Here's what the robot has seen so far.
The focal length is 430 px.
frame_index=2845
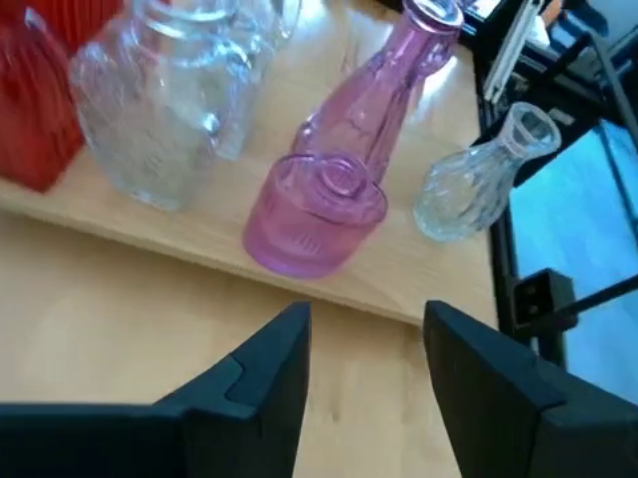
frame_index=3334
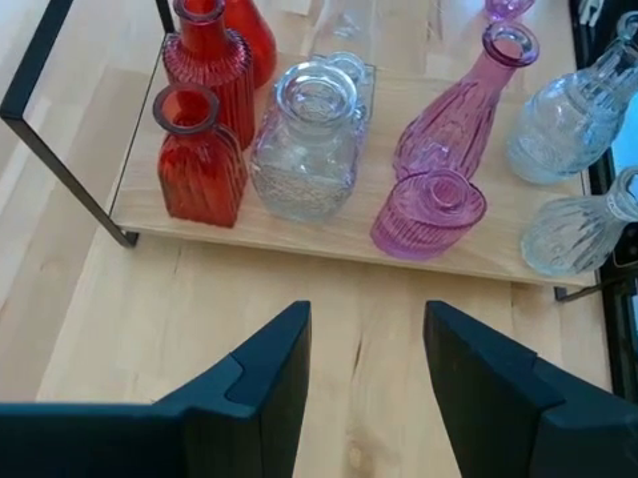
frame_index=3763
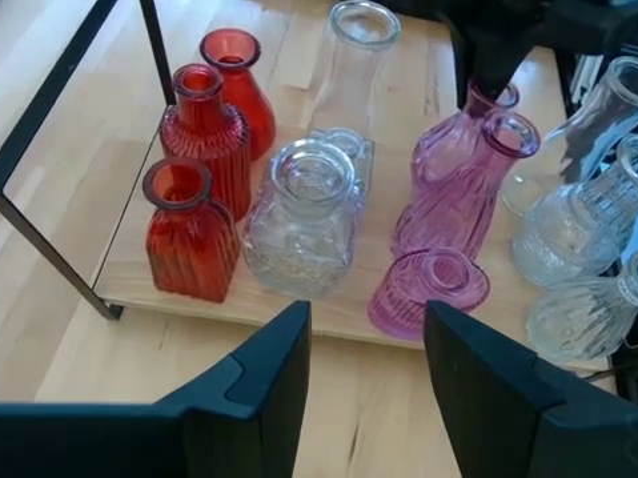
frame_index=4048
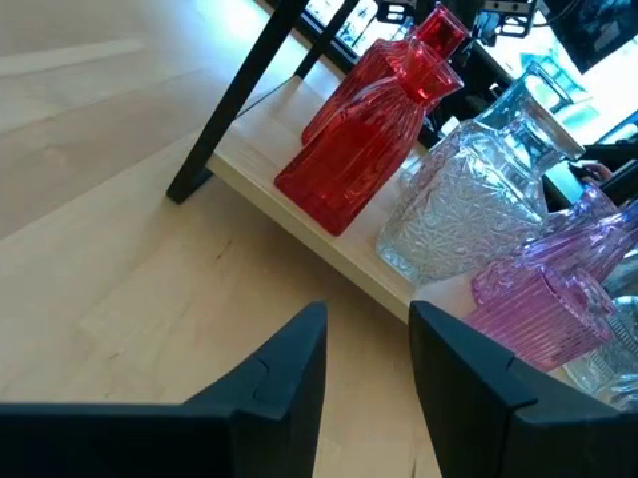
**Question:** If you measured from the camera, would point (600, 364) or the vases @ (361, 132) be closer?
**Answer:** The vases @ (361, 132).

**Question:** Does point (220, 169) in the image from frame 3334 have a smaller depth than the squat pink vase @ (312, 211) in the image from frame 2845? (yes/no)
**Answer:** No.

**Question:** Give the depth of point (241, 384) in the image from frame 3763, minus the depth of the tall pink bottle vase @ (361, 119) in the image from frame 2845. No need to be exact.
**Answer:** -20 cm.

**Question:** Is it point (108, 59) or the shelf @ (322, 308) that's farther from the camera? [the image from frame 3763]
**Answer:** Point (108, 59).

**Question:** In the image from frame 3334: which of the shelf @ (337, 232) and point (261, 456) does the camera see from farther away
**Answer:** The shelf @ (337, 232).

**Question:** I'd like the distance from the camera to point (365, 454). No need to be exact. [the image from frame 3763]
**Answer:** About 33 cm.

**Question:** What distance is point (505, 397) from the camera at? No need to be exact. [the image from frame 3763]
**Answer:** About 7 cm.

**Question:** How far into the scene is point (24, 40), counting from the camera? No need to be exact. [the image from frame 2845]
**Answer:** About 19 cm.

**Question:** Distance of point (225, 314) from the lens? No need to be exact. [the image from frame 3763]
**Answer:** About 32 cm.

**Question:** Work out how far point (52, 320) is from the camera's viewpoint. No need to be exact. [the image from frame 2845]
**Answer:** About 25 cm.

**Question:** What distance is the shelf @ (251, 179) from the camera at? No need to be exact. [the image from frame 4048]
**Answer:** About 25 cm.

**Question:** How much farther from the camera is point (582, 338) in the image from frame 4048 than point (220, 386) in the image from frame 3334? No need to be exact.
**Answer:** 20 cm.

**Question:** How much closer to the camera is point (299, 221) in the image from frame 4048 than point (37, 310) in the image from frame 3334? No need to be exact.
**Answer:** 9 cm.

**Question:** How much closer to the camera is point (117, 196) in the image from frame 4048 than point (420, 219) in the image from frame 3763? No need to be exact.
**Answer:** 8 cm.

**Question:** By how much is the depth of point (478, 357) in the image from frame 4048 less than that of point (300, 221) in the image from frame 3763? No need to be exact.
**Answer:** 17 cm.

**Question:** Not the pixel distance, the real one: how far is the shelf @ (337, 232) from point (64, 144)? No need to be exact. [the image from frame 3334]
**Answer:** About 27 cm.

